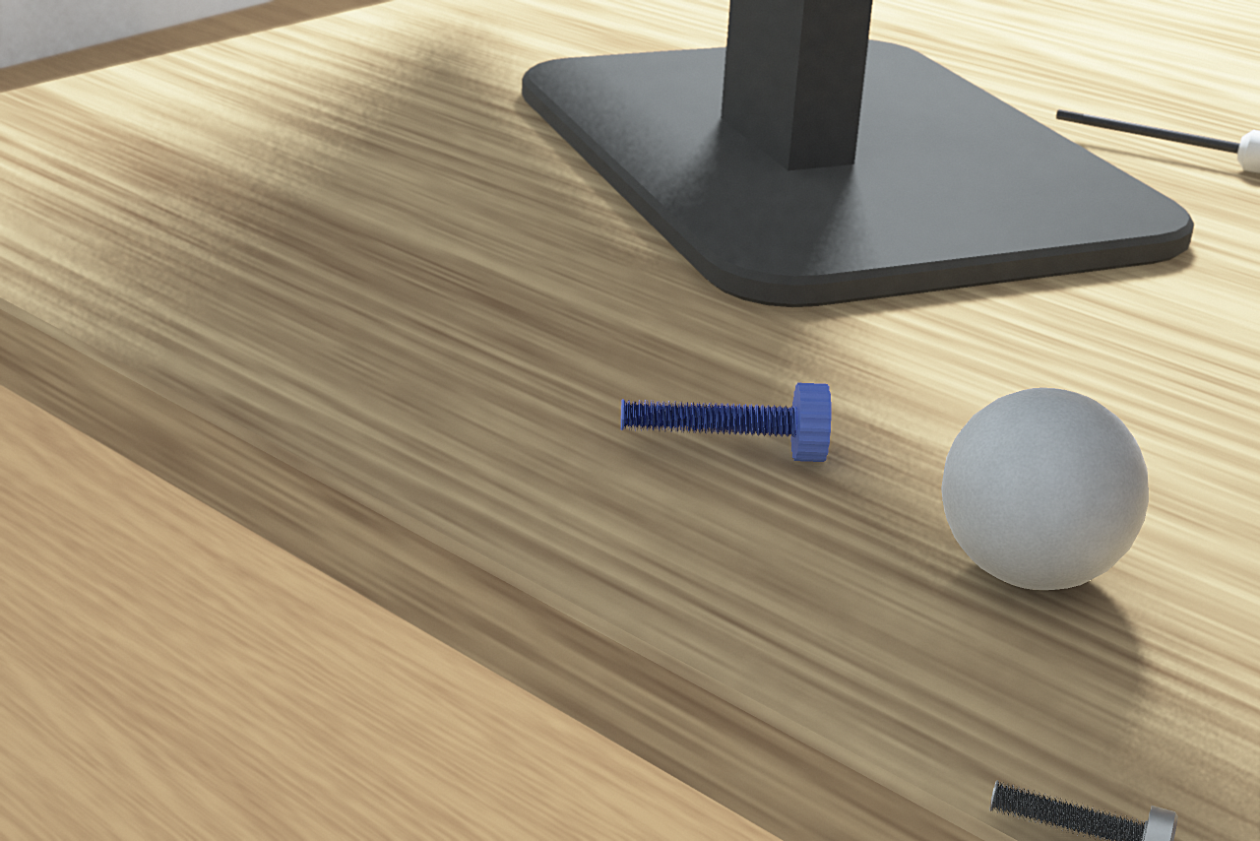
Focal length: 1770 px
**Of the bolt at 1083,817 and the monitor at 830,192, which has the smaller depth?**
The bolt.

**Do you know how wide the ball at 1045,488 is, in centimetres?**
~4.3 cm.

